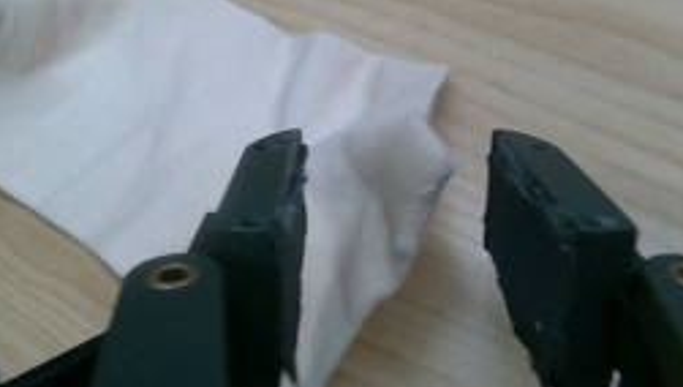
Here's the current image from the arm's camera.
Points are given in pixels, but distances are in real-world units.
The distance of the point at (580, 1) from the point at (619, 183) is about 2 in.
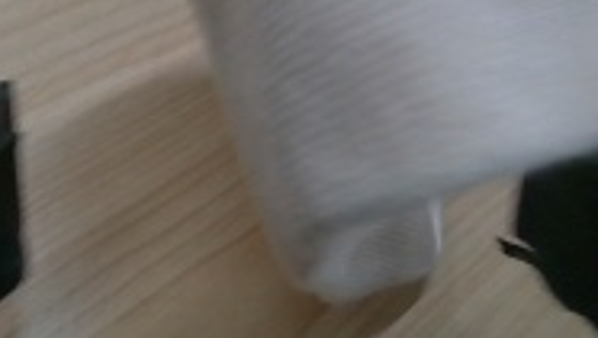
The distance of the point at (33, 114) from the point at (374, 194) is about 3 in.
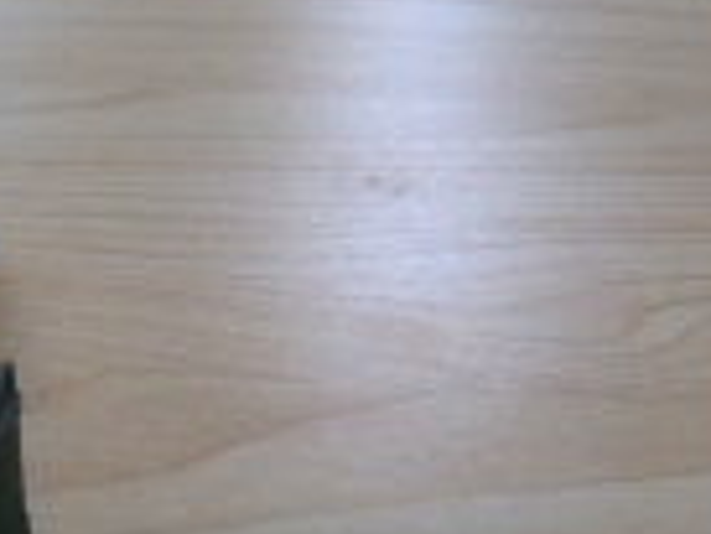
The distance of the point at (578, 422) from the point at (485, 235) is about 2 in.
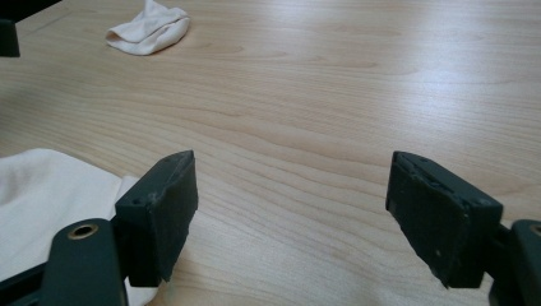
The distance of the point at (170, 116) from the point at (311, 255) is about 6 in.
